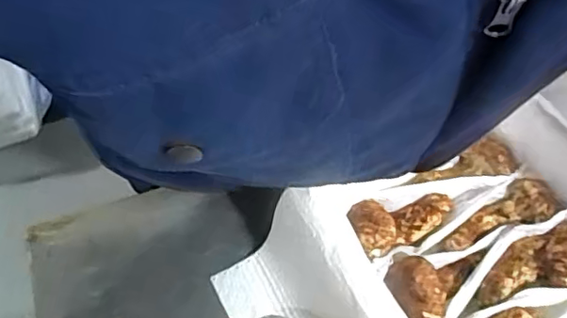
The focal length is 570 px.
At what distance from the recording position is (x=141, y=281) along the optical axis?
0.51 m

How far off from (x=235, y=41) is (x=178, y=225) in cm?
38.3

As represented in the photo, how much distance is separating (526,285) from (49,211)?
1.15m

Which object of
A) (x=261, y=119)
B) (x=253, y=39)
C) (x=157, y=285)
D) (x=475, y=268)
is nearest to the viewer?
(x=253, y=39)

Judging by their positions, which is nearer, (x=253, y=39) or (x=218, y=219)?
(x=253, y=39)

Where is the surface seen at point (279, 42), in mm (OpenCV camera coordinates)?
(-1, -38, 186)

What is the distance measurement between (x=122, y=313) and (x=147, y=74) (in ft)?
1.24

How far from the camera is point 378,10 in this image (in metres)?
0.20

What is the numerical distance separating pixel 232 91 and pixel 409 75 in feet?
0.25

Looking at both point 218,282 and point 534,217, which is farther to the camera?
point 218,282

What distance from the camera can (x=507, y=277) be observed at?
0.45 m

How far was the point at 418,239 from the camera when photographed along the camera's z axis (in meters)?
0.47

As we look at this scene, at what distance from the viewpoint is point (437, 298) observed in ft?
1.37

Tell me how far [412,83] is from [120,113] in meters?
0.11

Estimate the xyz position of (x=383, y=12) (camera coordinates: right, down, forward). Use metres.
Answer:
(0.035, -0.051, 0.199)

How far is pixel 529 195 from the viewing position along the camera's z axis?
18.29 inches

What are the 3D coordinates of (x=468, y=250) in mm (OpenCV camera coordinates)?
(149, 74, 461)

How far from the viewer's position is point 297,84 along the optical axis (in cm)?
19.9

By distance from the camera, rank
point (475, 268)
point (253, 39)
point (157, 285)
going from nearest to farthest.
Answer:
point (253, 39) → point (475, 268) → point (157, 285)

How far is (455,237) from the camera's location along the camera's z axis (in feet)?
1.52

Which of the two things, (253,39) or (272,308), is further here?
(272,308)

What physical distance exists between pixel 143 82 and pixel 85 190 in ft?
4.19

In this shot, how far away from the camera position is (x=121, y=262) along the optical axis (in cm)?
52.1
